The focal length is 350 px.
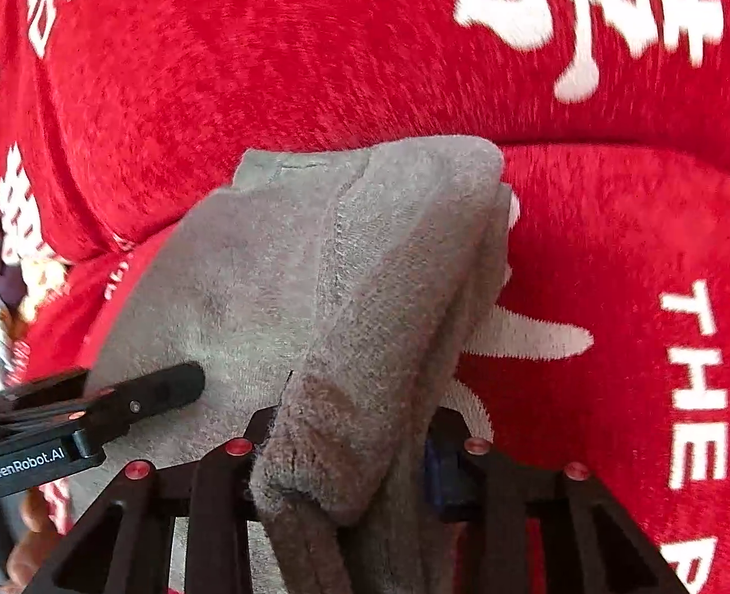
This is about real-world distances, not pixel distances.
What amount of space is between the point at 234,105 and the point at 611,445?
30.2 cm

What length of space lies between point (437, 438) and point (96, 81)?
1.259ft

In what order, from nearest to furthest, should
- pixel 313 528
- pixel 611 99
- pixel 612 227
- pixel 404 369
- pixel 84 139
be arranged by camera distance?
pixel 313 528
pixel 404 369
pixel 612 227
pixel 611 99
pixel 84 139

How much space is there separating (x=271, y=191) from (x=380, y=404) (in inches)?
7.14

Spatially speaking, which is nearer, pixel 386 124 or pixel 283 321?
pixel 283 321

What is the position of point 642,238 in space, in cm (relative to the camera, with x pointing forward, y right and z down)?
(12.0, 12.8, -2.7)

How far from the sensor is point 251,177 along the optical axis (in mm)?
245

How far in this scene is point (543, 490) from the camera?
0.07 m

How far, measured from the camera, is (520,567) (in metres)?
0.04

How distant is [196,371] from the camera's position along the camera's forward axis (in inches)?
5.43

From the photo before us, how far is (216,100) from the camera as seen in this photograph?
0.22 meters

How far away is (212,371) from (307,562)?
0.337ft

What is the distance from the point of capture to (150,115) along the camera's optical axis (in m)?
0.23

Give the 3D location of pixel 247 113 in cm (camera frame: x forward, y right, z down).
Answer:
(22.8, -9.0, -14.2)

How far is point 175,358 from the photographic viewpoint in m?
0.14

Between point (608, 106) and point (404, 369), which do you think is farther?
point (608, 106)

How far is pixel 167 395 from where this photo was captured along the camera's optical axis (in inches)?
4.86

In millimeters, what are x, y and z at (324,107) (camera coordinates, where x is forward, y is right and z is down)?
(218, -28, -134)

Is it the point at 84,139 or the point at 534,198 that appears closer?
the point at 534,198

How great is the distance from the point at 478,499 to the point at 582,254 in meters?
0.12

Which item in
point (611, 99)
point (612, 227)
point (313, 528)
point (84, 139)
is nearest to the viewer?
point (313, 528)

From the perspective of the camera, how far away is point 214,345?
5.84 inches

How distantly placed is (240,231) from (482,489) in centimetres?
18.2
